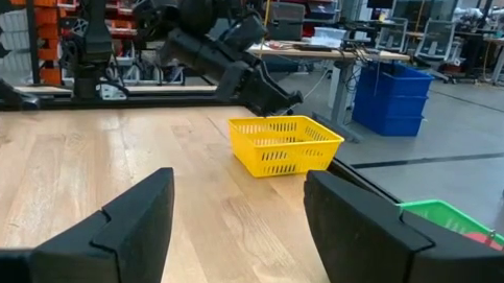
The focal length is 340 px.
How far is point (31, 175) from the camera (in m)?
0.446
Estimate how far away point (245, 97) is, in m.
0.488
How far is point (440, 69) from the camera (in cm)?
518.2
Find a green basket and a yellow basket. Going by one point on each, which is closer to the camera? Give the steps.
Green basket: pixel (434, 210), depth ≈ 34.4 cm
Yellow basket: pixel (283, 145), depth ≈ 46.9 cm
Comparison: 34.4 < 46.9
Closer: green basket
